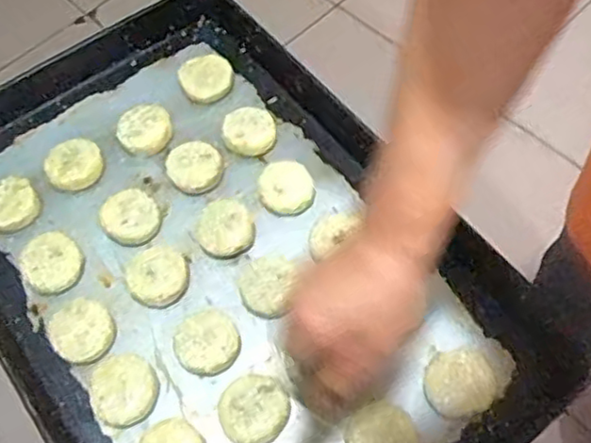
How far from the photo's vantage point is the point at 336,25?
56.65 inches

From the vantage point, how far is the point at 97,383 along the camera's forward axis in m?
0.58

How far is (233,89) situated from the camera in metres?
0.76

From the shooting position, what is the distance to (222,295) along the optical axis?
64.1cm

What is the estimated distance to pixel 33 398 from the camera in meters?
0.57

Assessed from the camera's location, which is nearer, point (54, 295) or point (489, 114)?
point (489, 114)

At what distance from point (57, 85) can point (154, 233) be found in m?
0.23

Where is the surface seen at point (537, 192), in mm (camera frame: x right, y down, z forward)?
(358, -42, 993)

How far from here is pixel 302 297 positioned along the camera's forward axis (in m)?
0.43

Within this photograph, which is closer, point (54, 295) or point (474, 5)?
point (474, 5)

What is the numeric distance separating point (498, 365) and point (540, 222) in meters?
0.46

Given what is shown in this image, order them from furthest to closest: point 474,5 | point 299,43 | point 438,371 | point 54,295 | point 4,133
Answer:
point 299,43
point 4,133
point 54,295
point 438,371
point 474,5

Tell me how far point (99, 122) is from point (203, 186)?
0.526ft

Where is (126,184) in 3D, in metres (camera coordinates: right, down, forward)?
(-0.177, -0.039, 0.706)

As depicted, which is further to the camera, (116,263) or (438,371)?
(116,263)

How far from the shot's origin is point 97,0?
1528 millimetres

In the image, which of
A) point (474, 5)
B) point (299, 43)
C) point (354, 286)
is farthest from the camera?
point (299, 43)

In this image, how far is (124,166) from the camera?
28.05 inches

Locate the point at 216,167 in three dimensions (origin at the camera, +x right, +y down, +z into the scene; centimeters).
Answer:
(-8.1, -5.5, 68.7)

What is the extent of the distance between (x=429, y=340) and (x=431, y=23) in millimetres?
311

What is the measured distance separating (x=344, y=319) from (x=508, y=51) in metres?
0.19

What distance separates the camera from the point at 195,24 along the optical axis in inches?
31.40

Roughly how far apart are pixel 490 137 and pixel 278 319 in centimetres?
28.3
